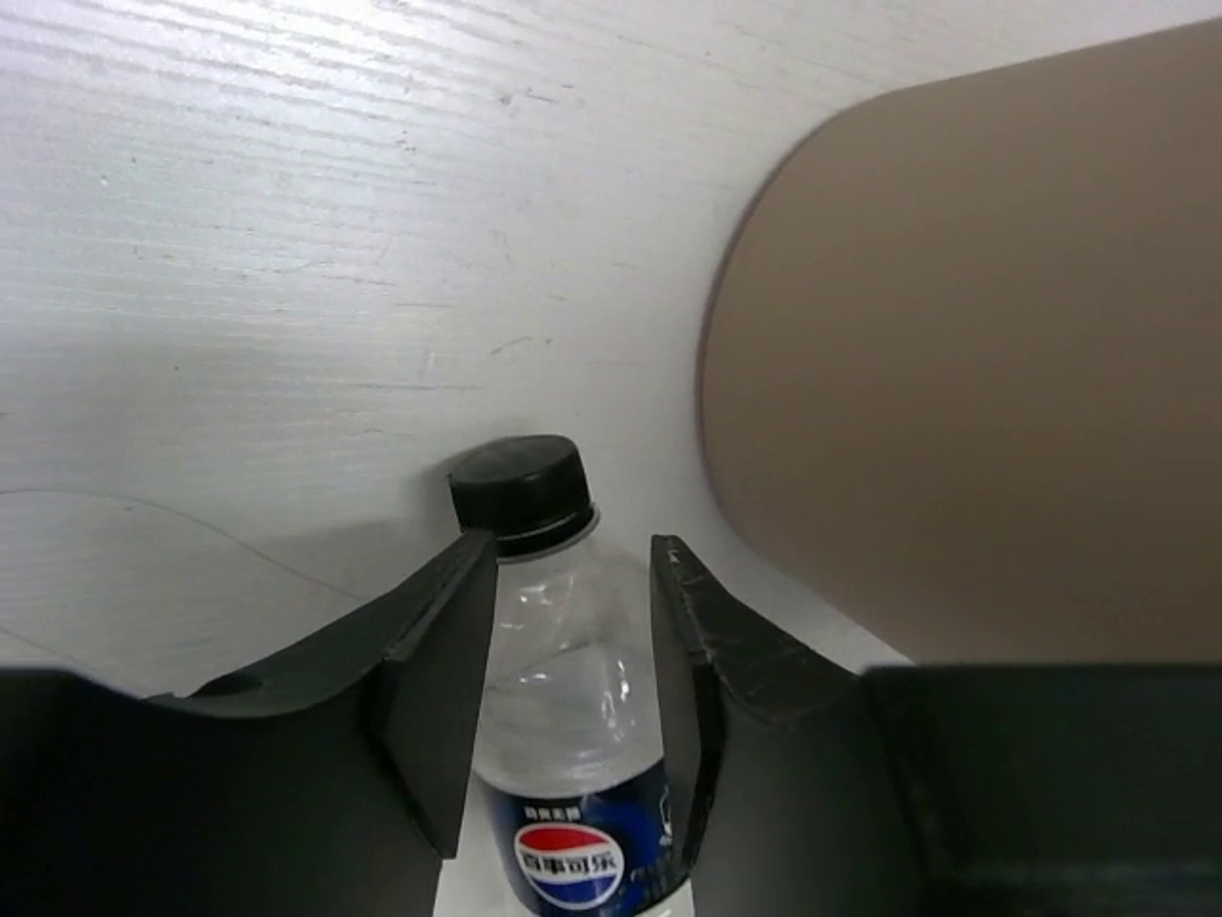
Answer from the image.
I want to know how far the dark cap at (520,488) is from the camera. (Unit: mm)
Somewhere near 153 millimeters.

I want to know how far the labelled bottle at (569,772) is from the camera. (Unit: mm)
Somewhere near 163 millimeters.

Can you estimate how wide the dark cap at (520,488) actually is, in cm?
Roughly 2.9 centimeters.

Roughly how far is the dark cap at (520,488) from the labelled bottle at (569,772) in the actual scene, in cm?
About 6.4 centimeters.

